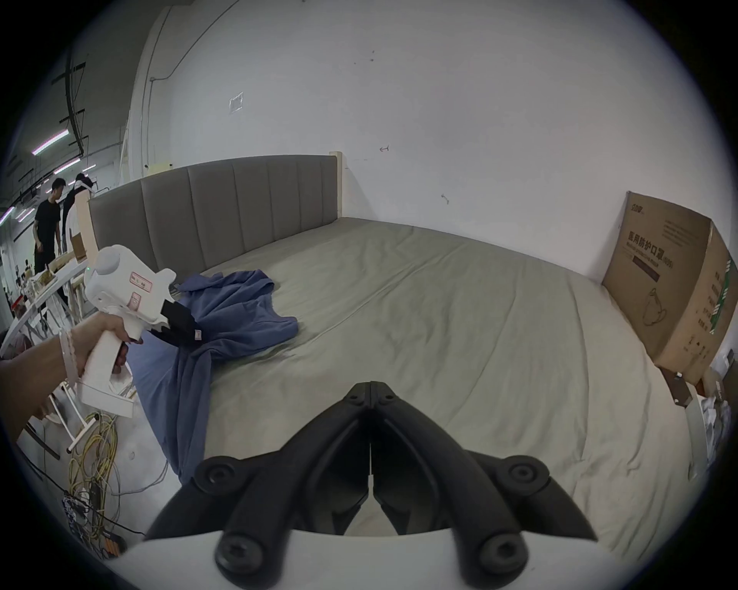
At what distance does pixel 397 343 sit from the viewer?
358 mm

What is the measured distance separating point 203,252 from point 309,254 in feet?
1.19

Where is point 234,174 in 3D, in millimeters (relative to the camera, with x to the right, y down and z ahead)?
(-450, -406, 571)

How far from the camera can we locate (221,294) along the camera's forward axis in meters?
0.43

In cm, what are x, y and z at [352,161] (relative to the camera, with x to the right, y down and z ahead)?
(-8.7, -72.0, 103.6)

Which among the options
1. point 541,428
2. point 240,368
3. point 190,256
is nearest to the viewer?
point 541,428

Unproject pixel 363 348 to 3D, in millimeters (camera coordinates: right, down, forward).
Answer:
(-8, 87, 347)

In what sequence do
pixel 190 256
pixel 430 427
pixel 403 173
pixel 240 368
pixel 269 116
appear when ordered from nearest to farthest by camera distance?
1. pixel 430 427
2. pixel 240 368
3. pixel 190 256
4. pixel 403 173
5. pixel 269 116

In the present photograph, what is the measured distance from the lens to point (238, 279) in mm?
502

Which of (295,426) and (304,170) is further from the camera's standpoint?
(304,170)

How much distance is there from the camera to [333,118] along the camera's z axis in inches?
37.30

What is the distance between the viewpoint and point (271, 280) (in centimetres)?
50.2

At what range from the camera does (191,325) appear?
26.5 cm

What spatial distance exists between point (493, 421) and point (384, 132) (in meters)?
1.18

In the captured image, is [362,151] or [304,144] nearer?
[362,151]

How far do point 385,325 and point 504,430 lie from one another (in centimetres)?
26.4

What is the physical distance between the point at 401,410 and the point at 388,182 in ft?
3.68

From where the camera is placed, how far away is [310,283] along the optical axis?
521 mm

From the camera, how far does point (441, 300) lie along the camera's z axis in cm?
47.1

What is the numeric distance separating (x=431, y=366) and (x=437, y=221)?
2.820ft

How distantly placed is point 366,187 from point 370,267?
2.267 feet

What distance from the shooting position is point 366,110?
2.817 ft

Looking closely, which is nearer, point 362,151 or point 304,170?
point 304,170
